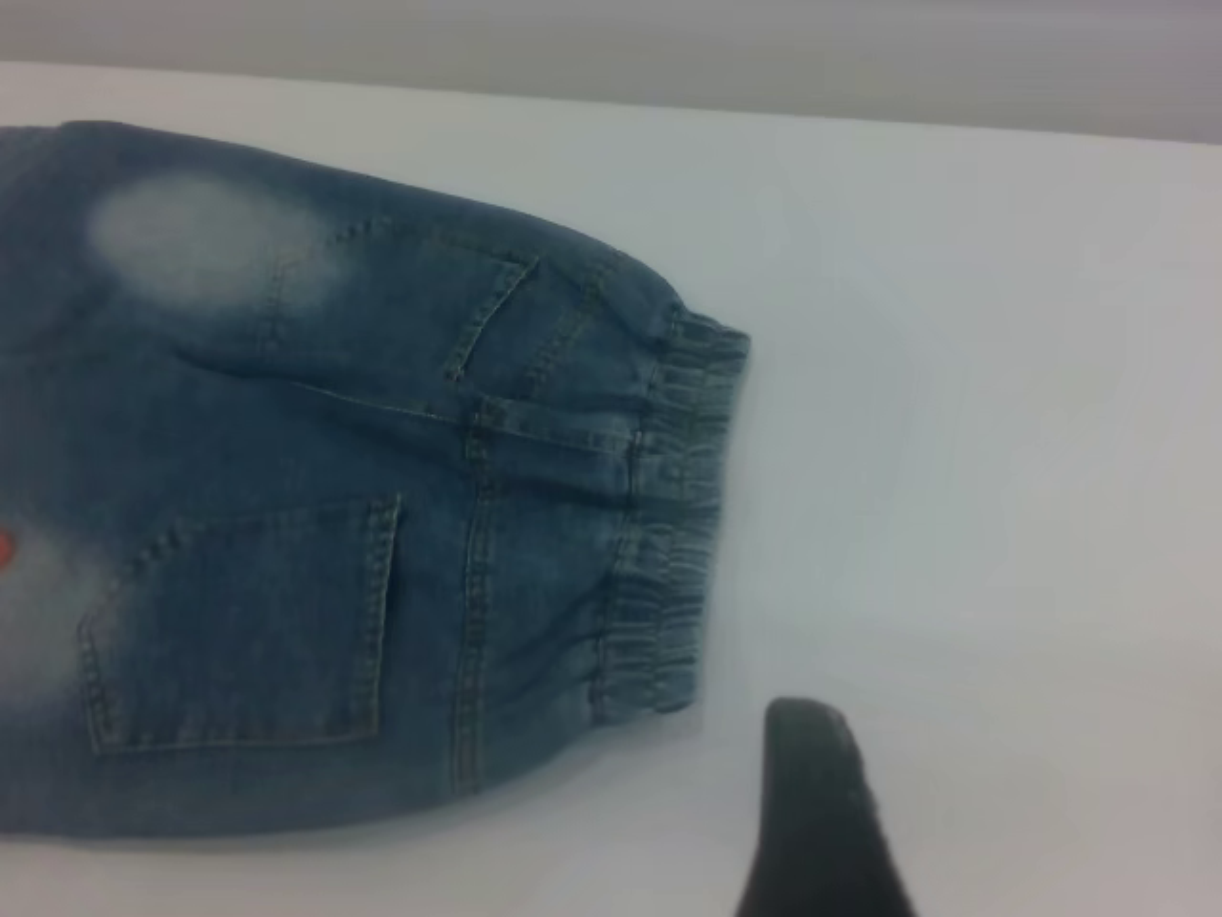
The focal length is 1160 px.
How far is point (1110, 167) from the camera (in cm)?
66.3
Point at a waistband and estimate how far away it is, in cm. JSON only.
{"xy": [669, 516], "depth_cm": 51.6}
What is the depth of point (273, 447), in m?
0.55
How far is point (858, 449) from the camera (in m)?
0.55
